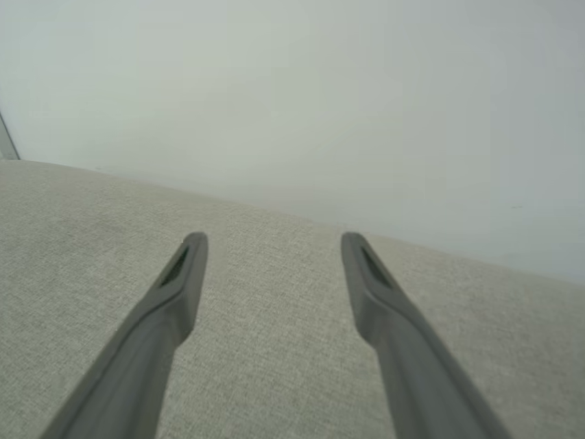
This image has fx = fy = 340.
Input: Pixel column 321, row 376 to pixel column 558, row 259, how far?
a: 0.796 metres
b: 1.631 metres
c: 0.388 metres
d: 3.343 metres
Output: c
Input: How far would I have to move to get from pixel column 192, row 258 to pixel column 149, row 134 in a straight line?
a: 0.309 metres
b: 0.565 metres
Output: b
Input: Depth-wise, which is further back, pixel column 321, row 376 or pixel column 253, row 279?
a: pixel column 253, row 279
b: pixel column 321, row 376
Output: a
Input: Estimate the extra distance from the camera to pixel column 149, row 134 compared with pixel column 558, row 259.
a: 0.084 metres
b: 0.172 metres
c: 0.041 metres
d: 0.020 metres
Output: b
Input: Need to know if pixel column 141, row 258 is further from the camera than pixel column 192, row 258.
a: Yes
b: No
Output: a
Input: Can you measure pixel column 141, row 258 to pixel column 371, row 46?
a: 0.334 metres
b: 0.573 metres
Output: a
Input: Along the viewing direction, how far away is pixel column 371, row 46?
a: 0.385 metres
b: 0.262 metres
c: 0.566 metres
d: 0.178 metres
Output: a
